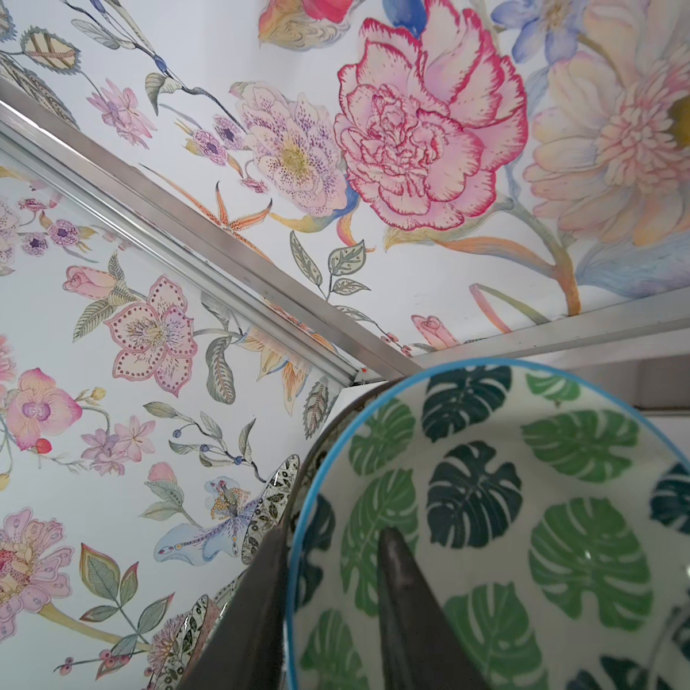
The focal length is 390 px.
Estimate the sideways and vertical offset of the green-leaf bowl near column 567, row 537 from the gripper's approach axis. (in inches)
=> Right by 3.3 inches, down by 1.3 inches.
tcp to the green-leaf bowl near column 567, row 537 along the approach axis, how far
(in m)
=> Approx. 0.025 metres.
